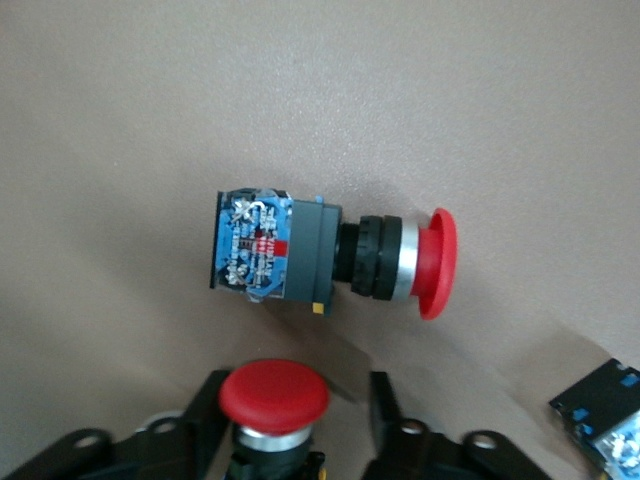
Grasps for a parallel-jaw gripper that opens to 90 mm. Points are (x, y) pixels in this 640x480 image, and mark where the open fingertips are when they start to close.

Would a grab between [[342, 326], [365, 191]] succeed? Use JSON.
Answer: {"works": true}

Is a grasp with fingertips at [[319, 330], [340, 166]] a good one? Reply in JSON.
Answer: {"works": true}

